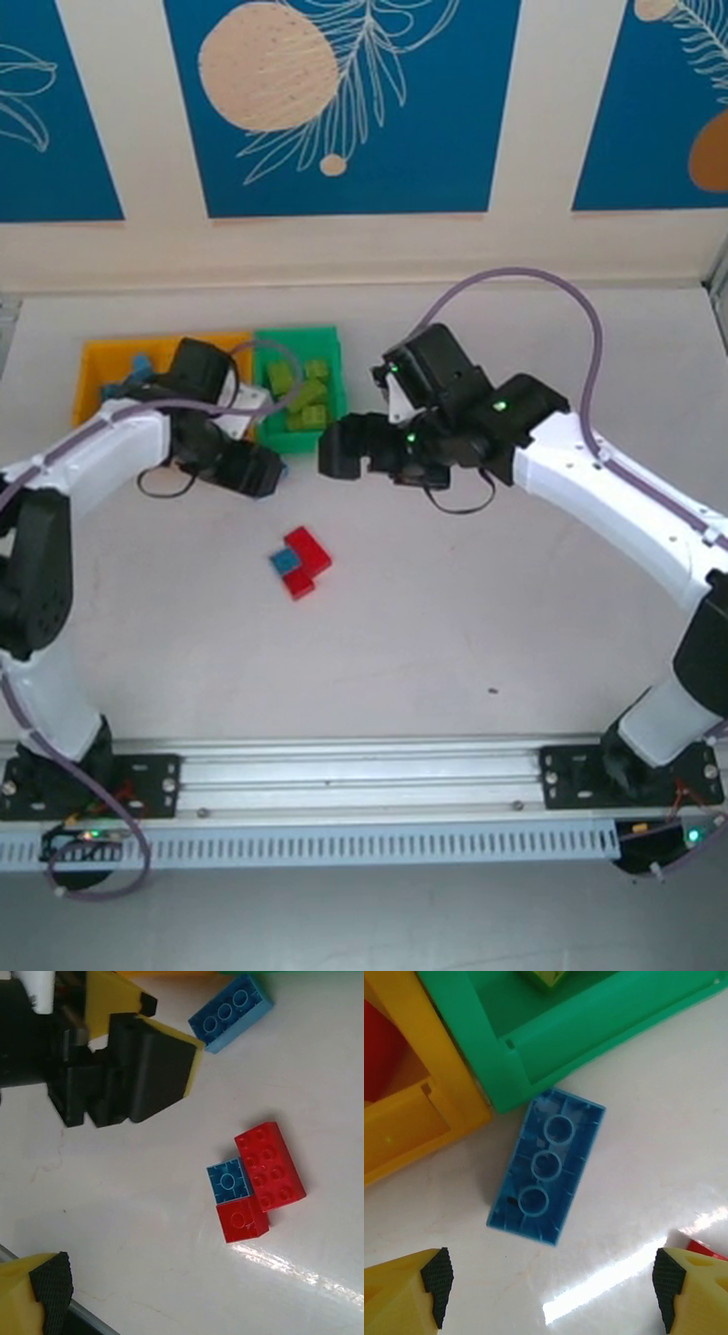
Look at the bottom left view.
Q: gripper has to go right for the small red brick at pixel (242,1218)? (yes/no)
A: Yes.
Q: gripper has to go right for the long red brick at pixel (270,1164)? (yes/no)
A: Yes.
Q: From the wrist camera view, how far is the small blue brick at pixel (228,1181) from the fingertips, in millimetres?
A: Distance is 202 mm.
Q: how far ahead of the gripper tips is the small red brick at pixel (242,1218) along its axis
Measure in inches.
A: Approx. 6.4 in.
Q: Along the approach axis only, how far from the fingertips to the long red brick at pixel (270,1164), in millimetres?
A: 171 mm along the approach axis.
